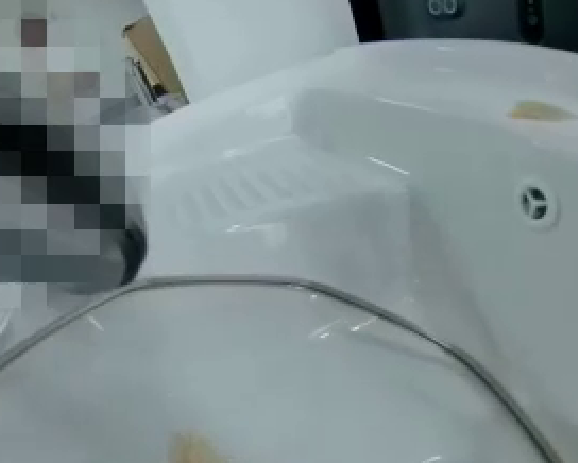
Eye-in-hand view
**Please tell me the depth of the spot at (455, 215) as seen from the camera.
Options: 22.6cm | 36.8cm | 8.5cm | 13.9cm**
22.6cm

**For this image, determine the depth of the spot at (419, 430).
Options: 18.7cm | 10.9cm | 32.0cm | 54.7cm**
18.7cm

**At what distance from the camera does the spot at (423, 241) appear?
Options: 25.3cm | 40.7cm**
25.3cm

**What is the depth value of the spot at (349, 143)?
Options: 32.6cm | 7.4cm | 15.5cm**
32.6cm

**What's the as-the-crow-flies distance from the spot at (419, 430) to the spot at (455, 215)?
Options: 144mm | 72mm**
144mm

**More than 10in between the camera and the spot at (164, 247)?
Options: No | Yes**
No

